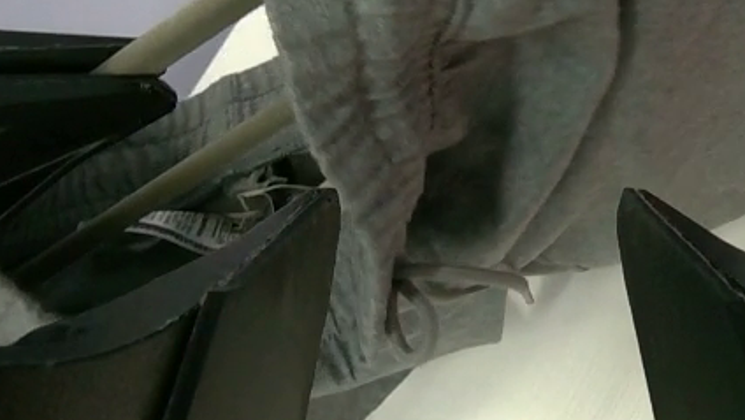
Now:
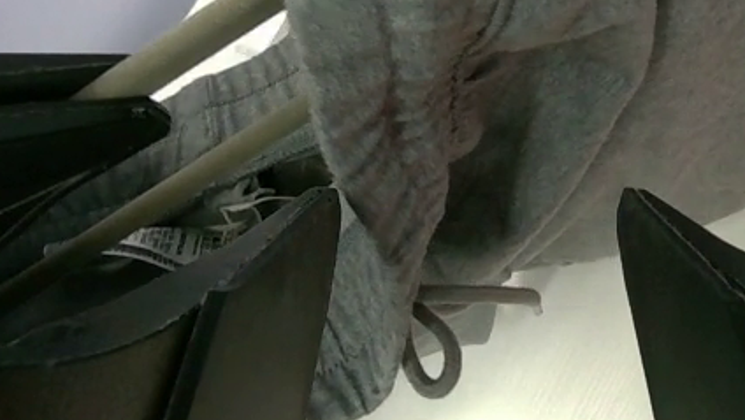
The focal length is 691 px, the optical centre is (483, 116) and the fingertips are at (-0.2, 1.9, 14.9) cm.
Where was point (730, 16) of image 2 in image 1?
[700, 14]
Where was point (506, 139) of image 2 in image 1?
[497, 134]
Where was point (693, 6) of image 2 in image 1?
[659, 2]
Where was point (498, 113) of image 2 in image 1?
[488, 108]
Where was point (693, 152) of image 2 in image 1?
[687, 150]
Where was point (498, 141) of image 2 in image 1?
[489, 136]
